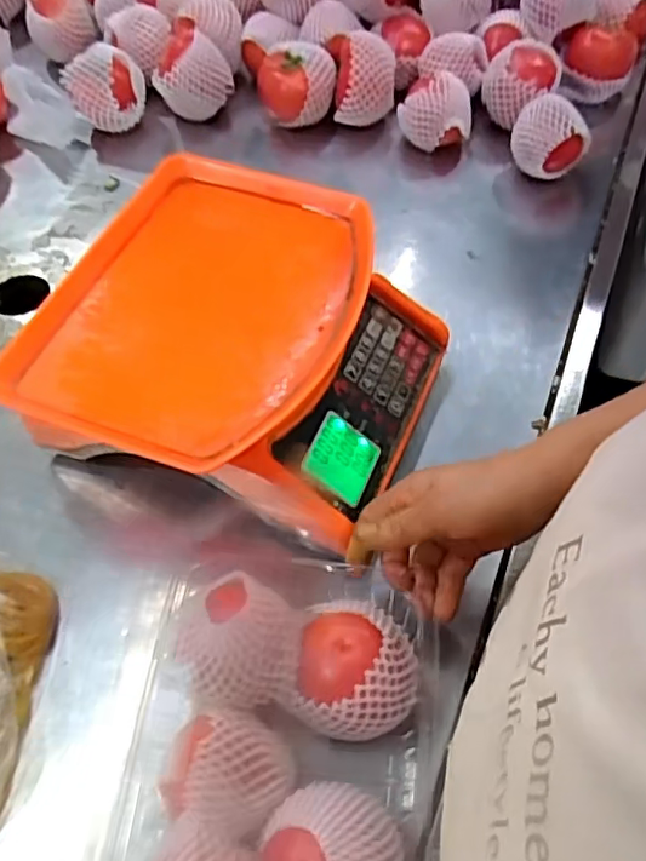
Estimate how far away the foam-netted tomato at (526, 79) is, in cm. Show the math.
Edge pixels: (485, 109), (553, 49)
Actual size ≈ 10.2 cm
Size in the image = √((553 - 485)² + (109 - 49)²) = 91 px
Focal length ≈ 700 px
Depth = focal length · actual size / size in the image = 700 · 10.2 / 91 = 78.5 cm
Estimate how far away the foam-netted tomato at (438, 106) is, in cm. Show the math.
Edge pixels: (434, 73), (434, 151)
Actual size ≈ 8.8 cm
Size in the image = 151 - 73 = 78 px
Depth = focal length · actual size / size in the image = 700 · 8.8 / 78 = 79.0 cm
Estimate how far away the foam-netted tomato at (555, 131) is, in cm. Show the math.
Edge pixels: (550, 92), (550, 181)
Actual size ≈ 9.6 cm
Size in the image = 181 - 92 = 89 px
Depth = focal length · actual size / size in the image = 700 · 9.6 / 89 = 75.5 cm
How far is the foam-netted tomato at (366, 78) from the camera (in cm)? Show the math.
Edge pixels: (362, 29), (362, 127)
Actual size ≈ 11.3 cm
Size in the image = 127 - 29 = 98 px
Depth = focal length · actual size / size in the image = 700 · 11.3 / 98 = 80.7 cm
